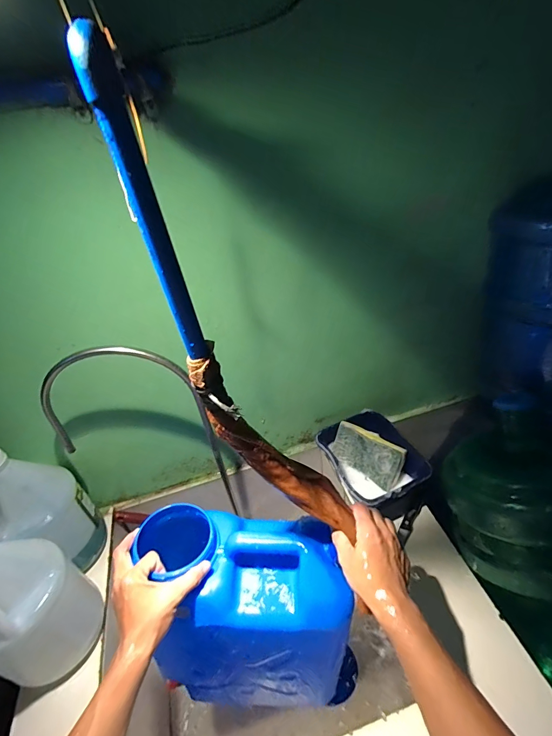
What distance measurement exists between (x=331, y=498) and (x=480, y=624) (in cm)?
36.2

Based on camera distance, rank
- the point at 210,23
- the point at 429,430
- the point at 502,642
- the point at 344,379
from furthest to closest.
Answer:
the point at 429,430 → the point at 344,379 → the point at 502,642 → the point at 210,23

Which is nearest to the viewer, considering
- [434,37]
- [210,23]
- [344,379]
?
[210,23]

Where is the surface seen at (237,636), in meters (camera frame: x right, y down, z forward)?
(-0.054, 0.380, 0.515)

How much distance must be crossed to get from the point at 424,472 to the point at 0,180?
747 millimetres

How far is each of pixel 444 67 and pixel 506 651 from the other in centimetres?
87.8

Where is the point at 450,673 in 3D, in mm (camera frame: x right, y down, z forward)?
(165, 288, 343)

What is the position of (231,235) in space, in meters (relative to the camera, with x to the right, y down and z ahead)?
(-0.071, -0.213, 0.587)

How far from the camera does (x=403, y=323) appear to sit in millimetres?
784

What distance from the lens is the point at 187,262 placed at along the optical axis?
1.865 ft

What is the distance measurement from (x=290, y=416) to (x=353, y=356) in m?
0.195

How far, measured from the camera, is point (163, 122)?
44.7 centimetres

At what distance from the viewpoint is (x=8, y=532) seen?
23.37 inches

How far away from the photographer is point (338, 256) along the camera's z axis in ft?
2.231

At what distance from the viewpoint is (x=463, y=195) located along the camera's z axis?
0.648 metres

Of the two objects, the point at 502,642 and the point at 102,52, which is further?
the point at 502,642

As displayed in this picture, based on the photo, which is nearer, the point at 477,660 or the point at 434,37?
the point at 434,37

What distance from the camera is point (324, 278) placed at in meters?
0.690

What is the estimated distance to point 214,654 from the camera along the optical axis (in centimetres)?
54.2

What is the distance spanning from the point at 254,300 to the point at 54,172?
0.334 metres

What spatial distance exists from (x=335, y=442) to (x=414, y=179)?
20.95 inches

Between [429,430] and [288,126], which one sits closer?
[288,126]

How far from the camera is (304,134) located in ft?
1.788
